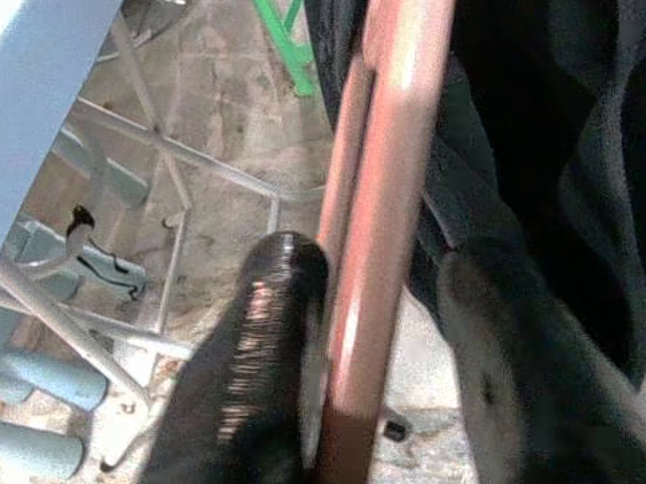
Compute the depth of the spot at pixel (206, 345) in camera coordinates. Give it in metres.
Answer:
0.070 metres, roughly.
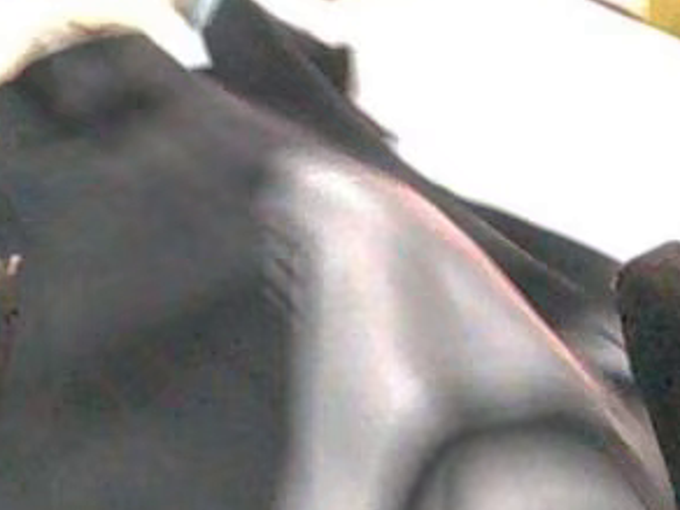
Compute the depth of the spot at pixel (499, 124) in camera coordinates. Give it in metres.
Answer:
0.564 metres, roughly.
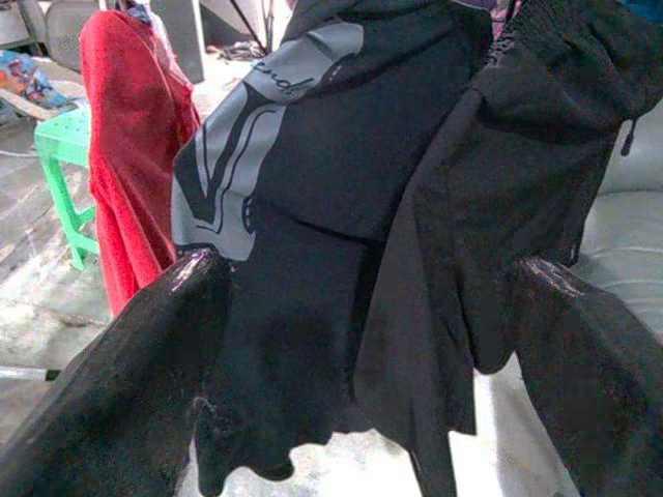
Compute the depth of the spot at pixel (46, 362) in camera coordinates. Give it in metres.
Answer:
0.948 metres, roughly.
